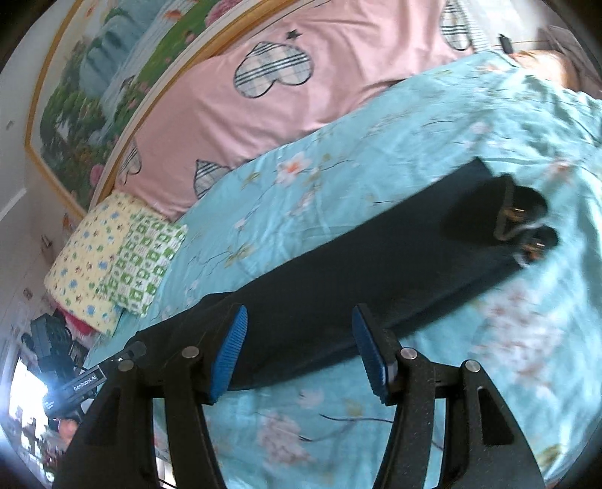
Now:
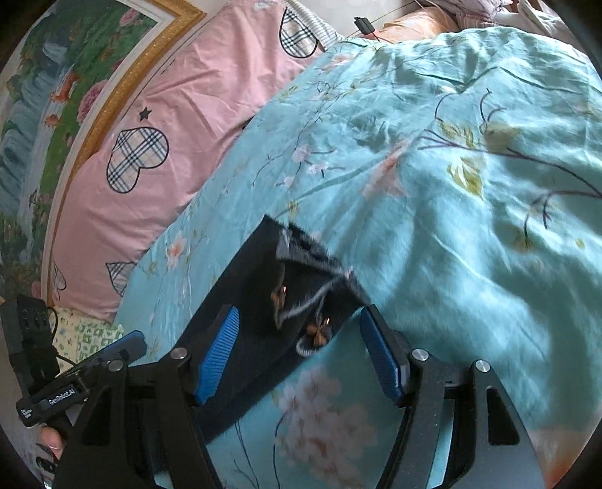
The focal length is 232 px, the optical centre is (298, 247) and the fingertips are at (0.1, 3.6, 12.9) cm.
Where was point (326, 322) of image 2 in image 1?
[539, 246]
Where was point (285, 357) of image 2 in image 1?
[503, 264]
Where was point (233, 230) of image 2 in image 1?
[396, 162]
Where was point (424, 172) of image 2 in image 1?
[584, 182]
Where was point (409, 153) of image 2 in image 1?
[577, 167]
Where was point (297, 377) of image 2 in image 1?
[505, 288]
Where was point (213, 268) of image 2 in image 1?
[368, 188]
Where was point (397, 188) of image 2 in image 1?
[571, 183]
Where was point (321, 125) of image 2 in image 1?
[498, 115]
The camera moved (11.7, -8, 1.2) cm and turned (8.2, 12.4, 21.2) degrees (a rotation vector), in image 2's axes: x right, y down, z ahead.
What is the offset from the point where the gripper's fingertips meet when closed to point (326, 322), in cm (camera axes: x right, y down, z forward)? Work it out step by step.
Match in image 1: (539, 246)
Lens distortion: too large to triangulate
Estimated depth ≈ 11.0 cm
Right of the camera ≈ 1.4 cm
Down from the camera ≈ 3.7 cm
From the fingertips = (right, down, depth) − fingertips = (1.4, 3.7, 11.0) − (0.1, 3.6, 12.9) = (1.3, 0.1, -1.9) cm
Is that point where the fingertips would close? yes
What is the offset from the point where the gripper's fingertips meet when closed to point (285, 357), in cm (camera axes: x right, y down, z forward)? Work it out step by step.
Match in image 1: (503, 264)
Lens distortion: too large to triangulate
Estimated depth ≈ 12.3 cm
Right of the camera ≈ -0.8 cm
Down from the camera ≈ 6.3 cm
From the fingertips = (right, down, depth) − fingertips = (-0.8, 6.3, 12.3) − (0.1, 3.6, 12.9) = (-0.9, 2.7, -0.6) cm
Is that point where the fingertips would close? no
